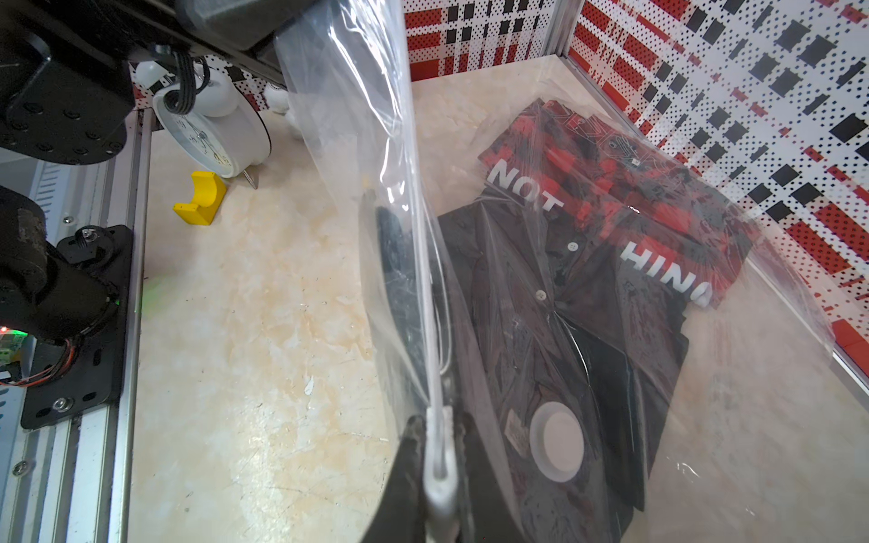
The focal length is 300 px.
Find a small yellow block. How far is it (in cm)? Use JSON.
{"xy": [197, 211], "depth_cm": 36.7}
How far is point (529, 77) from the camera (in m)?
0.573
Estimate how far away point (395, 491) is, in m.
0.067
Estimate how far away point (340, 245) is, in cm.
38.4
